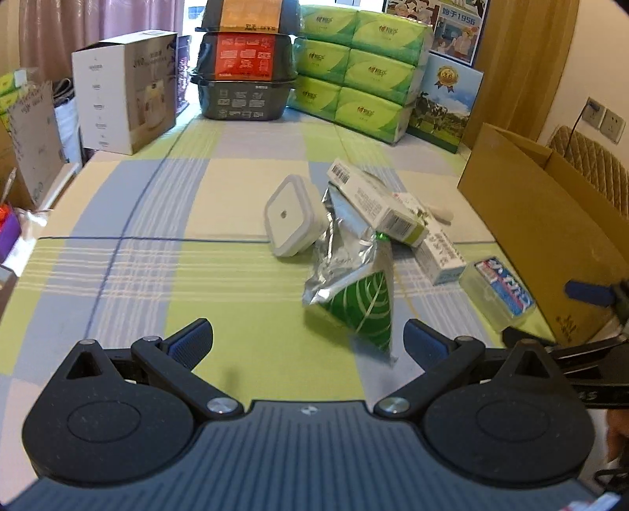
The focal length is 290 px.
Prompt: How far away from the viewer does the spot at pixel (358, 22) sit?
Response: 16.3in

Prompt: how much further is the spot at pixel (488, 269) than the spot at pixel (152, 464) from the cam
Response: 9.1in

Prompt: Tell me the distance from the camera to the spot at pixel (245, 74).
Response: 17.2in

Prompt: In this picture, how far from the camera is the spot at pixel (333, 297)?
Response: 8.2in

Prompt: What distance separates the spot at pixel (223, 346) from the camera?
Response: 8.1in

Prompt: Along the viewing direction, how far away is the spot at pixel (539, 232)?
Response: 11.0in

